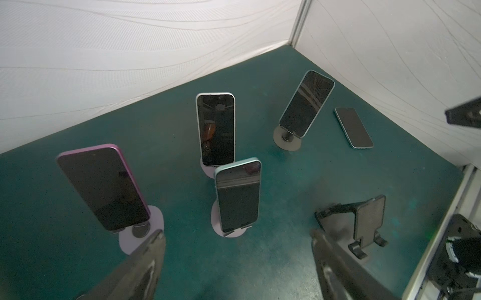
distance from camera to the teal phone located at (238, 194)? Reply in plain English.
Around 26.1 cm.
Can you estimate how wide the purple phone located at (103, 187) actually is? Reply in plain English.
7.3 cm
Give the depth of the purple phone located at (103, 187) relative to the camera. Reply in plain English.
I'd say 23.6 cm.
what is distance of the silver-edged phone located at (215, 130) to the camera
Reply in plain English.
Looks like 32.7 cm.
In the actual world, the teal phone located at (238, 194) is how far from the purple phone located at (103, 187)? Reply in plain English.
About 19.2 cm.
